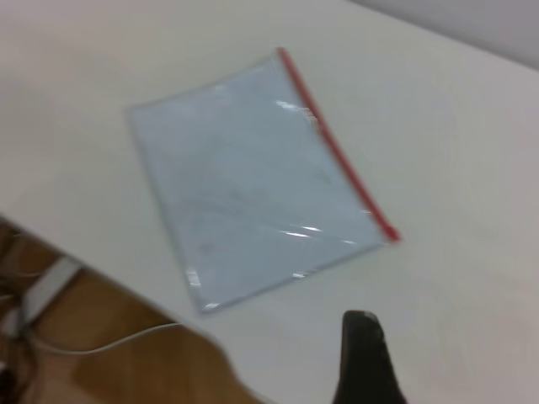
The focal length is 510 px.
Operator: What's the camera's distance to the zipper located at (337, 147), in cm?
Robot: Close to 64.6 cm.
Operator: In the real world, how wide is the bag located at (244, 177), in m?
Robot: Probably around 0.232 m.
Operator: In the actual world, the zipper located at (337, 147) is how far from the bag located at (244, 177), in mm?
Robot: I get 125 mm.
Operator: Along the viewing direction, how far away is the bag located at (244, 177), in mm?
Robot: It's 619 mm away.
